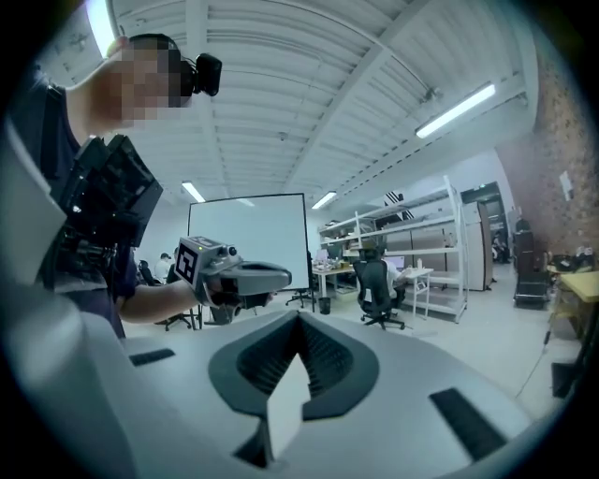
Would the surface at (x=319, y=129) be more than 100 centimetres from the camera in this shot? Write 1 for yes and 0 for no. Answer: 1
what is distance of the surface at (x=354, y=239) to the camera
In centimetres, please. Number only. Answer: 332
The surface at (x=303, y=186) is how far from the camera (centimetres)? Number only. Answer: 360
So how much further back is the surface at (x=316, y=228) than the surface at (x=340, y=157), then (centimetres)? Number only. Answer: 216
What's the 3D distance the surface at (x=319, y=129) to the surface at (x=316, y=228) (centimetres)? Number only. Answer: 323
